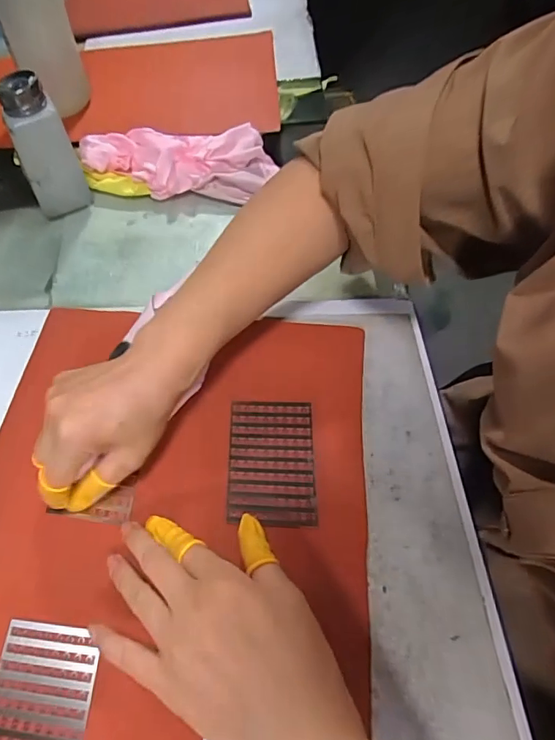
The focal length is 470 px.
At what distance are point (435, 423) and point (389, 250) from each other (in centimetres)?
12.6

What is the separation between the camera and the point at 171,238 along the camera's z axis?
44.6 centimetres

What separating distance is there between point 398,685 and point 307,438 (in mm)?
142

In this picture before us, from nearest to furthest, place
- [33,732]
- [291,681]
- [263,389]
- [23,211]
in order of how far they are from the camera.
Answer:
[291,681], [33,732], [263,389], [23,211]

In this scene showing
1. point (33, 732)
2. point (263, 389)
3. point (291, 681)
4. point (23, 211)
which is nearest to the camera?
point (291, 681)

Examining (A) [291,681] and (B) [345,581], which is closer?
(A) [291,681]

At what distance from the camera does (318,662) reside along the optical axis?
22.1cm

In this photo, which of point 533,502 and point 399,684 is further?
point 399,684

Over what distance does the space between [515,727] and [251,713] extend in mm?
148

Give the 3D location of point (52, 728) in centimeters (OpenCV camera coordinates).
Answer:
(-12.3, 19.0, 24.2)

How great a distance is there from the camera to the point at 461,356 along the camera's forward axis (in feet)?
2.835

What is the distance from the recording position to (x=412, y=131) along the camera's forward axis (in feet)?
0.912

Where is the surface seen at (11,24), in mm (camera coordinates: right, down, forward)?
(-258, -335, 396)

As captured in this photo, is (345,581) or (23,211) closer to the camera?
(345,581)

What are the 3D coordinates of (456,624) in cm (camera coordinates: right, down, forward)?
(9.4, 14.0, 29.3)

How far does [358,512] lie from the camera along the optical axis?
12.42 inches

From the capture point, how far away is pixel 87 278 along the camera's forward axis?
1.374 feet

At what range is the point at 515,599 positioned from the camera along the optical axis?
0.321m

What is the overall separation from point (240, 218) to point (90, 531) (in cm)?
23.2

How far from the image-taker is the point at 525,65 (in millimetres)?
223

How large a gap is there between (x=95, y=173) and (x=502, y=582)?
498mm

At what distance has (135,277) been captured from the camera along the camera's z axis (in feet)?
1.384

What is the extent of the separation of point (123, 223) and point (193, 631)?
382 mm
